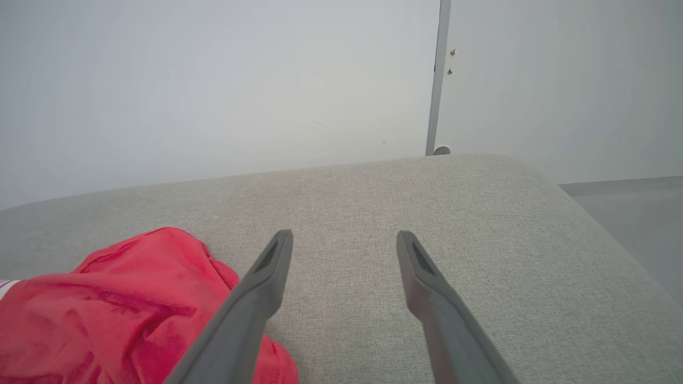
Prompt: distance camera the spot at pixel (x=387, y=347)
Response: 22 cm

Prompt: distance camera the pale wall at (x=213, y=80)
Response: 52 cm

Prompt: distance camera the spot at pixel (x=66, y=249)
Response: 35 cm

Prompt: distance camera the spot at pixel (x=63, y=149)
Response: 59 cm

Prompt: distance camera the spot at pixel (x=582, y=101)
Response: 60 cm

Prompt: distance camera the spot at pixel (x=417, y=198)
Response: 36 cm

